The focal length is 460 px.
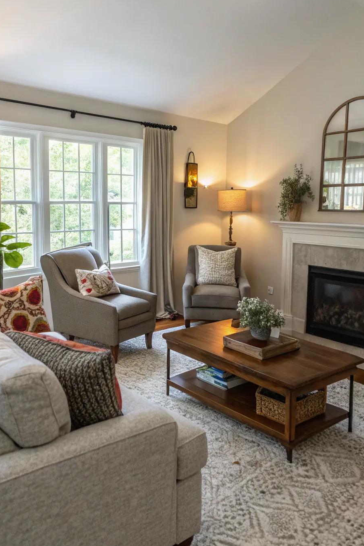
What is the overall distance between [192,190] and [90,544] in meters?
4.61

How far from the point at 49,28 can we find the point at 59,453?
3.32m

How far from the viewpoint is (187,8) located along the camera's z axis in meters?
3.72

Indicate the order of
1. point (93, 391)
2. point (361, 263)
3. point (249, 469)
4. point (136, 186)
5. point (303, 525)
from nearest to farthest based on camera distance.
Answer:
1. point (93, 391)
2. point (303, 525)
3. point (249, 469)
4. point (361, 263)
5. point (136, 186)

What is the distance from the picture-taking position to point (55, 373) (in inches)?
61.9

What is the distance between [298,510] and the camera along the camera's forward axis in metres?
2.15

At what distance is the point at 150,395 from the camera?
3.34m

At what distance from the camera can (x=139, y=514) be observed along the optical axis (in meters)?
1.59

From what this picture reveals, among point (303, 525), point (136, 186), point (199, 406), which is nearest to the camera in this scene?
point (303, 525)

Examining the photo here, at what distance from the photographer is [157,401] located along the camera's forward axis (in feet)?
10.7

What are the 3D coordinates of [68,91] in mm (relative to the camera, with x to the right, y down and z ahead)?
(-1115, -1777, 4497)

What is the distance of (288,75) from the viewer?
504 cm

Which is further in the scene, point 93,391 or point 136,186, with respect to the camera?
point 136,186

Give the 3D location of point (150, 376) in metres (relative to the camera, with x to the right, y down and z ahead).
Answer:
(-0.25, 0.83, 3.70)

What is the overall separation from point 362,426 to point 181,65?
3.57m

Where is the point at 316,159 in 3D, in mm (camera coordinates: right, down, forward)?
(1420, -1200, 4817)

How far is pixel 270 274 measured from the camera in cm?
547

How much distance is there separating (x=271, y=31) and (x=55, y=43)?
197 centimetres

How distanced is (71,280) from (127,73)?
6.75 ft

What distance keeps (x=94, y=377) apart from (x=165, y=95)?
13.6 ft

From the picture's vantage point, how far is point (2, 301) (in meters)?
2.93

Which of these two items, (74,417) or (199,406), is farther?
(199,406)
